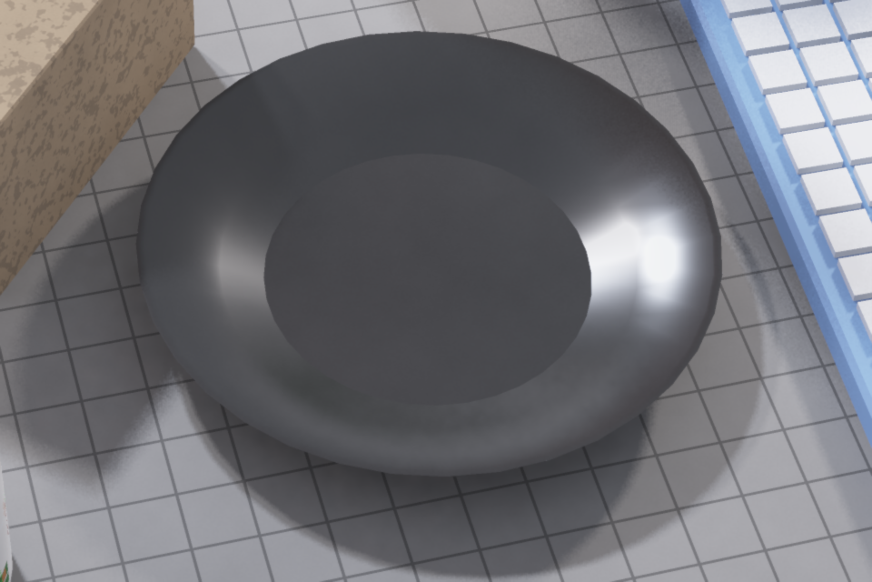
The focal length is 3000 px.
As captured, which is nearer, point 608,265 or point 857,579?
point 857,579

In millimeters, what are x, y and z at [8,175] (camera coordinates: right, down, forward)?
(-136, -37, 958)

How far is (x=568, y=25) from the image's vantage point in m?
1.079

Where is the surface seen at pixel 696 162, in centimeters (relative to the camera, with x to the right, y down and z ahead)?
(9.0, -4.4, 103.9)

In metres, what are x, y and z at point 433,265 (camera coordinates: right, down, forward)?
(-0.001, -0.009, 0.999)

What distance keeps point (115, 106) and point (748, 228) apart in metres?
0.218

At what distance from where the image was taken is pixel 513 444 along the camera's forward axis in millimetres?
936

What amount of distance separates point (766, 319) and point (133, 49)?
0.758 ft

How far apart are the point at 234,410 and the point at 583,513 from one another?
0.114 m

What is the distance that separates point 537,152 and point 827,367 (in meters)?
0.127

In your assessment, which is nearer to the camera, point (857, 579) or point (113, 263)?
point (857, 579)

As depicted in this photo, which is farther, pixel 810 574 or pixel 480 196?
pixel 480 196

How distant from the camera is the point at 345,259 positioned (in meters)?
0.999

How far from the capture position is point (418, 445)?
937mm

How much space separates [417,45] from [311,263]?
3.72 inches

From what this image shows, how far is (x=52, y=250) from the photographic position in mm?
1002

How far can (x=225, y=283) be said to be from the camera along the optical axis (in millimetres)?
983

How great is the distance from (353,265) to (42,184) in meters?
0.106

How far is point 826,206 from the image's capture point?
1.005 metres

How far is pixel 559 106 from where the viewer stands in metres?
1.031

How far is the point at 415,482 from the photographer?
0.946m
